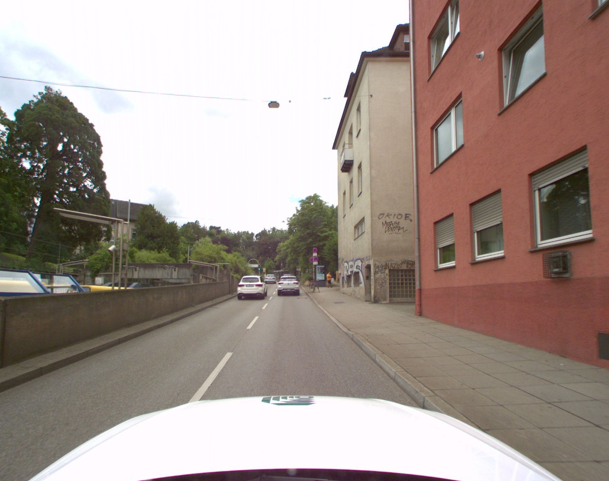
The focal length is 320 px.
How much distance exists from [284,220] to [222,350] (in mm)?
42983

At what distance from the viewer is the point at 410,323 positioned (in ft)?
29.4

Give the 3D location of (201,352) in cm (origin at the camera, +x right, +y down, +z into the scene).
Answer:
(-214, 229, 626)

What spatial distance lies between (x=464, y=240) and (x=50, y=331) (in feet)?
30.2

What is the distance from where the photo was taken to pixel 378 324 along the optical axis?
917 centimetres

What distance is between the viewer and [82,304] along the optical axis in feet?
21.3

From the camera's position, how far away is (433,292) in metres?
9.61

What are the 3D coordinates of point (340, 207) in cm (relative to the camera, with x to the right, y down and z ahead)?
(273, -248, 2579)

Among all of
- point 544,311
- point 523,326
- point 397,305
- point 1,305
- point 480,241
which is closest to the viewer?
point 1,305

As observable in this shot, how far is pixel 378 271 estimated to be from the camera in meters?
15.9

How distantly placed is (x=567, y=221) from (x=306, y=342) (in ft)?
17.7

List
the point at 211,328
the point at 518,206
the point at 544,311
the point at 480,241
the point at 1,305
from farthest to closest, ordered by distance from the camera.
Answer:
the point at 211,328 → the point at 480,241 → the point at 518,206 → the point at 544,311 → the point at 1,305

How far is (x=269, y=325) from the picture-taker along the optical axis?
9.92 metres

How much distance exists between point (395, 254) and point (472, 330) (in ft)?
30.1

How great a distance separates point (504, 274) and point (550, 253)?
121 centimetres

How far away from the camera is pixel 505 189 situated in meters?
6.77

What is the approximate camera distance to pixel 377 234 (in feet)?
54.5

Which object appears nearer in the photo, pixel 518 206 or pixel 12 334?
pixel 12 334

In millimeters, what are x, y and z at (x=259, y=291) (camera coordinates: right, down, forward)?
(-2988, 3304, 20541)

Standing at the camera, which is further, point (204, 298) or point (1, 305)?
point (204, 298)

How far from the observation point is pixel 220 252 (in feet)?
85.8

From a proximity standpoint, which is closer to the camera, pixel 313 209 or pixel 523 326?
pixel 523 326

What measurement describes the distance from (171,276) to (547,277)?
24.1 meters
